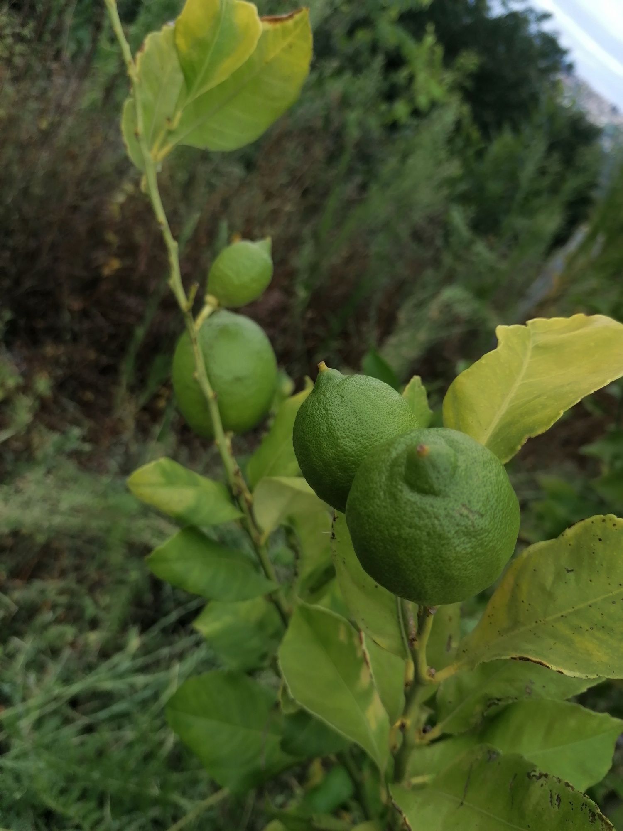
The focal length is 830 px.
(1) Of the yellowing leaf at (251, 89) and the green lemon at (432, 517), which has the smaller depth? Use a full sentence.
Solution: The nearer to the camera, of the yellowing leaf at (251, 89) and the green lemon at (432, 517), is the green lemon.
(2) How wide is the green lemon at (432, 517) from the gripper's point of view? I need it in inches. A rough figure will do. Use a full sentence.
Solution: Width-wise, the green lemon at (432, 517) comes in at 2 inches.
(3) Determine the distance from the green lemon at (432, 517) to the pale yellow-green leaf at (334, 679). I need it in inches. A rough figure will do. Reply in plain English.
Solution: Straight-line distance, the green lemon at (432, 517) to the pale yellow-green leaf at (334, 679): 5 inches.
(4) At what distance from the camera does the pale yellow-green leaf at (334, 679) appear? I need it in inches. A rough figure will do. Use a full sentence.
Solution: From the viewpoint of this photo, the pale yellow-green leaf at (334, 679) is 13 inches away.
